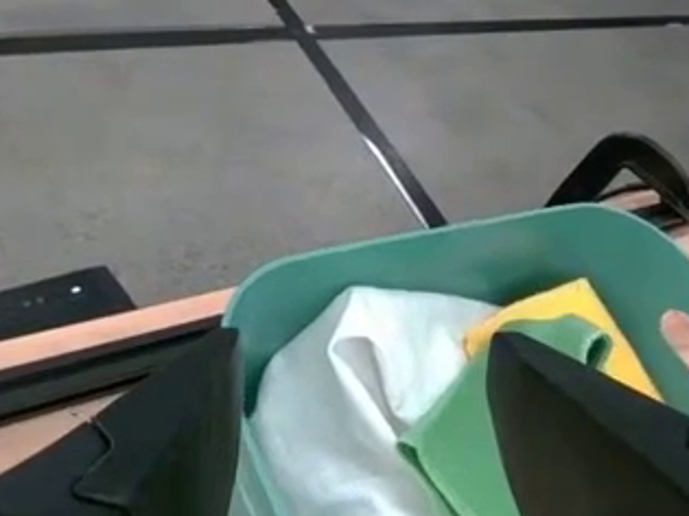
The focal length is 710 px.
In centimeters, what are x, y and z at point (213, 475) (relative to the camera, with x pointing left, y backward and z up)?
(1.5, -8.3, -2.5)

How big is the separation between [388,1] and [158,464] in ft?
8.923

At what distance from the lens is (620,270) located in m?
0.414

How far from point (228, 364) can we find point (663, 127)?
9.534 feet

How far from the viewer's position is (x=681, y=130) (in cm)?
273.5

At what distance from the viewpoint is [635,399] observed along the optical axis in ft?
0.268

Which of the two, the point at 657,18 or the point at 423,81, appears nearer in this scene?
the point at 423,81

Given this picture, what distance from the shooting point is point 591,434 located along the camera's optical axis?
7.7 cm

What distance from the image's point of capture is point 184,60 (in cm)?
196.8

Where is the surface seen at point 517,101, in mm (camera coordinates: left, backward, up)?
(-589, -2448, 537)

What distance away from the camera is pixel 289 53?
216.1cm

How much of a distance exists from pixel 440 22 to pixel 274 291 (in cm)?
253.7

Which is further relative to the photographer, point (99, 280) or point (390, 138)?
point (390, 138)

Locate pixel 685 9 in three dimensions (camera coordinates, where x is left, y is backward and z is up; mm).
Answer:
(-1704, -3581, 1244)

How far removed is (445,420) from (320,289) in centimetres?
7.6

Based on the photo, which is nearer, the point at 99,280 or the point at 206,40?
the point at 99,280

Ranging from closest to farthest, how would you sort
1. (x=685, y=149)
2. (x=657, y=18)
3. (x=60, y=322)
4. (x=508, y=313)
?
(x=508, y=313) → (x=60, y=322) → (x=685, y=149) → (x=657, y=18)

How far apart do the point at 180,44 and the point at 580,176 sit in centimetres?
160.1

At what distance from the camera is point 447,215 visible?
192.6cm

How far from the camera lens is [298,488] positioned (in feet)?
0.936

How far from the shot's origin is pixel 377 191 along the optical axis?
6.190 ft

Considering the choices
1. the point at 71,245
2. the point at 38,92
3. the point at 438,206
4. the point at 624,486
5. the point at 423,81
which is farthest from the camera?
the point at 423,81

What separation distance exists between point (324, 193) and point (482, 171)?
0.553 meters
